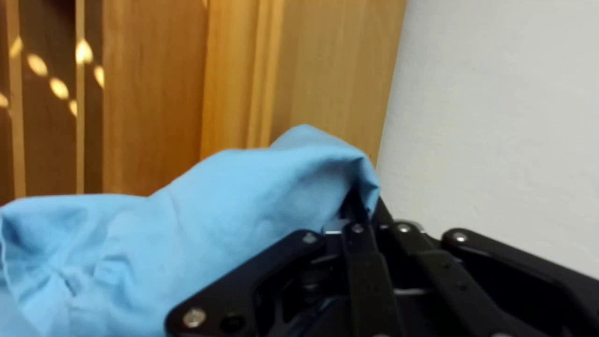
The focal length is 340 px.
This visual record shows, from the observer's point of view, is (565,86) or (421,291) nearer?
(421,291)

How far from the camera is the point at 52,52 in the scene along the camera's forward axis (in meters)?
0.309

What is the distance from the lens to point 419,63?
0.369 m

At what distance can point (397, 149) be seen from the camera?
383 millimetres

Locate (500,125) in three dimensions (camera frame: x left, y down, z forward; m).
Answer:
(-0.198, -0.045, 0.343)

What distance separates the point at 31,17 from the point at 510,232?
480mm

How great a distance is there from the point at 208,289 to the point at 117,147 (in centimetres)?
23.5

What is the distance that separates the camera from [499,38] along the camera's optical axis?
0.338 meters

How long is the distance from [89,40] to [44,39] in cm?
8.6

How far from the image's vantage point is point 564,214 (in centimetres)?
32.4

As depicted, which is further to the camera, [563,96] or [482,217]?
[482,217]

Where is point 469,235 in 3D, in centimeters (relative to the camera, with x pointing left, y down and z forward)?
(-5.9, 2.3, 12.1)

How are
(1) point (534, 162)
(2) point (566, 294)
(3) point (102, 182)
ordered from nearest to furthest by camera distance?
(2) point (566, 294)
(3) point (102, 182)
(1) point (534, 162)

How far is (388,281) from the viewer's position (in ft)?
0.300

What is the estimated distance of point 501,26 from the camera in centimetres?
33.6

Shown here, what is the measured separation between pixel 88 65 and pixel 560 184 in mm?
420

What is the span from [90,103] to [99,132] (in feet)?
0.077

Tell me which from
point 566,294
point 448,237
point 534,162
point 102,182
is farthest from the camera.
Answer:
point 534,162

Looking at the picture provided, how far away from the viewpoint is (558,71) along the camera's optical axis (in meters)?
0.317

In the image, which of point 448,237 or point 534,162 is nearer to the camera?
point 448,237

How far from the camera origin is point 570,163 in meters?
0.319

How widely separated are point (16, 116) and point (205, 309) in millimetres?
321

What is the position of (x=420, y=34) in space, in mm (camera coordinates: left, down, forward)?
(-127, -145, 367)
